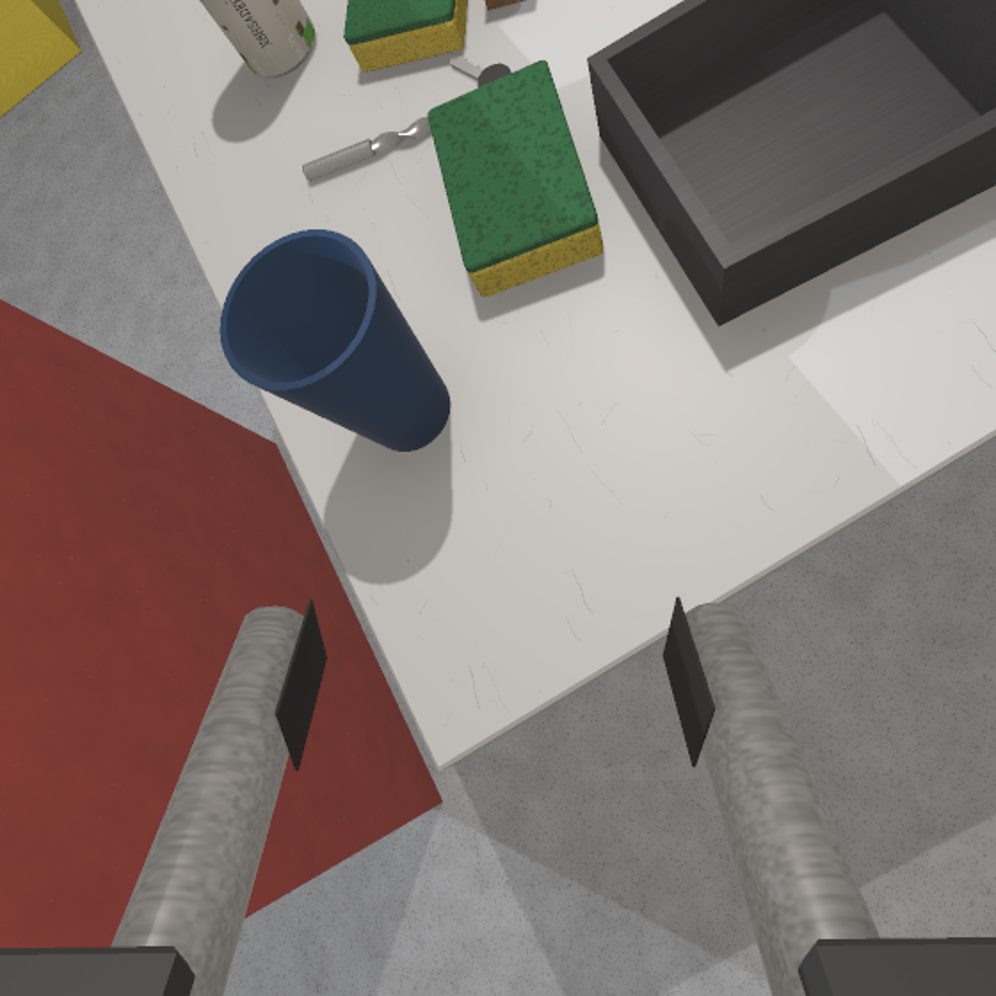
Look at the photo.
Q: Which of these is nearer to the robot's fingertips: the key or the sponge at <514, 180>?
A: sponge
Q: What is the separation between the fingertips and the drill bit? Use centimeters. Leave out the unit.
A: 36.4
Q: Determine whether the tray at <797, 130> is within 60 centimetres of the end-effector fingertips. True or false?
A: true
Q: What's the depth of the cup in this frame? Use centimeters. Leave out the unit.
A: 29.6
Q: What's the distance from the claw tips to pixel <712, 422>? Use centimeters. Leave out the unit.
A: 21.0
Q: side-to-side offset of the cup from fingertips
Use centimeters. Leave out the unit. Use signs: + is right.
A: -8.2
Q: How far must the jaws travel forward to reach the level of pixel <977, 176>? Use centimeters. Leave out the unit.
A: 21.7
